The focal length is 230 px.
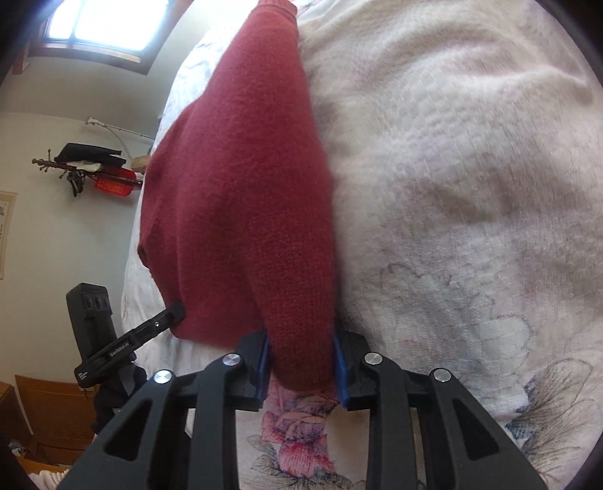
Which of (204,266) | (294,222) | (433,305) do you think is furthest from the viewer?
(204,266)

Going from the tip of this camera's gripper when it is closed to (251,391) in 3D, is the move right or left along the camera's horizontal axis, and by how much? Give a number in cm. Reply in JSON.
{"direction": "left", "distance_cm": 1.8}

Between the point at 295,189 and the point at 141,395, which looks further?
the point at 295,189

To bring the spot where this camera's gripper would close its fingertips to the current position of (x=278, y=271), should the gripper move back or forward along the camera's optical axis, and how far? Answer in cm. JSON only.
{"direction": "back", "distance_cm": 2.8}

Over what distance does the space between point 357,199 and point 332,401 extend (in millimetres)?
108

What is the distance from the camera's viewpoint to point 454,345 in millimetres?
74

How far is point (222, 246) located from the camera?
127mm

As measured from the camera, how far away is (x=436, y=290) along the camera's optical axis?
0.263 feet

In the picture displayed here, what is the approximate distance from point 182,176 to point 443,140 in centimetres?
18.1

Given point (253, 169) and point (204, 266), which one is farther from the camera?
point (204, 266)

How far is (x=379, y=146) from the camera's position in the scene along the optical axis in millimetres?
98

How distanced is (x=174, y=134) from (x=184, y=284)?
0.528ft

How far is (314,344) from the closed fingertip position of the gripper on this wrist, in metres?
0.032

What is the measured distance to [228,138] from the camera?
106 mm

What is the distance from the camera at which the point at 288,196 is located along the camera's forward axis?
102mm

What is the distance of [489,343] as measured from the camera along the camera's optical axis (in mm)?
61

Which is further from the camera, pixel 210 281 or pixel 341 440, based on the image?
pixel 210 281

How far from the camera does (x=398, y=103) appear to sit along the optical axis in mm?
90

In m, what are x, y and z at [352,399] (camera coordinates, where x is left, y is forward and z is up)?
(-0.017, 0.065, -0.048)

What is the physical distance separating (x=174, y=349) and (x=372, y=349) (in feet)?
1.000

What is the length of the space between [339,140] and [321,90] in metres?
0.047

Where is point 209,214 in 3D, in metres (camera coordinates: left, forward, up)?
(0.053, 0.123, 0.024)

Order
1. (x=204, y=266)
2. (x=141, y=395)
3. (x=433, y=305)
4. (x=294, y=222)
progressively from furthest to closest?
1. (x=204, y=266)
2. (x=294, y=222)
3. (x=433, y=305)
4. (x=141, y=395)

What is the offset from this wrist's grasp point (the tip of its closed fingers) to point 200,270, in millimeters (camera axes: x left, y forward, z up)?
(72, 22, 27)

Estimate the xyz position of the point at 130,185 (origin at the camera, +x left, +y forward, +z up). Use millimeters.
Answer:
(1683, 1726, 694)

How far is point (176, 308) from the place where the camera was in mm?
216

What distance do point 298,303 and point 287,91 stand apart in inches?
4.49
